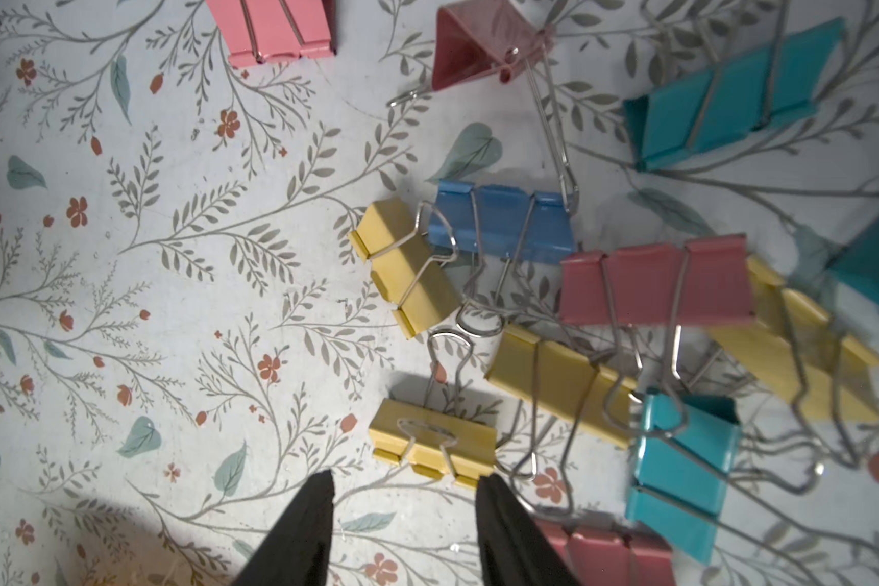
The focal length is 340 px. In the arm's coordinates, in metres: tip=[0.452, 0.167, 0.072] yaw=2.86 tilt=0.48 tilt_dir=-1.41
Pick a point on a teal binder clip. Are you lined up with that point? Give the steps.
Teal binder clip: pixel (754, 92)
Going straight down, the gripper lands at: (433, 426)
Offset right in the picture ≈ 0.101 m
Offset up in the picture ≈ 0.110 m
Picture right, in the arm's axes = (cos(yaw), sin(yaw)) = (cos(2.86), sin(2.86)) = (-0.961, 0.278)
Picture up, in the arm's axes = (-sin(yaw), cos(yaw)) = (-0.278, -0.961)
Move = offset right × picture right + offset up × picture up = 0.101 × (-0.961, 0.278) + 0.110 × (-0.278, -0.961) = (-0.128, -0.078) m
New position = tip + move = (0.452, 0.167) + (-0.128, -0.078) = (0.324, 0.089) m
Distance to move = √((-0.128)² + (-0.078)²) = 0.150 m
Lined up (within 0.02 m)? 0.150 ≥ 0.02, so no
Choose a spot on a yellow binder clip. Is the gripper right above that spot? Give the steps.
Yellow binder clip: pixel (387, 241)
Going straight down, the gripper lands at: (433, 426)
Offset right in the picture ≈ -0.019 m
Offset up in the picture ≈ 0.069 m
Picture right, in the arm's axes = (cos(yaw), sin(yaw)) = (cos(2.86), sin(2.86)) = (-0.961, 0.278)
Picture up, in the arm's axes = (-sin(yaw), cos(yaw)) = (-0.278, -0.961)
Move = offset right × picture right + offset up × picture up = -0.019 × (-0.961, 0.278) + 0.069 × (-0.278, -0.961) = (-0.001, -0.072) m
New position = tip + move = (0.452, 0.167) + (-0.001, -0.072) = (0.451, 0.095) m
Distance to move = √((-0.001)² + (-0.072)²) = 0.072 m
Lined up (within 0.02 m)? 0.072 ≥ 0.02, so no
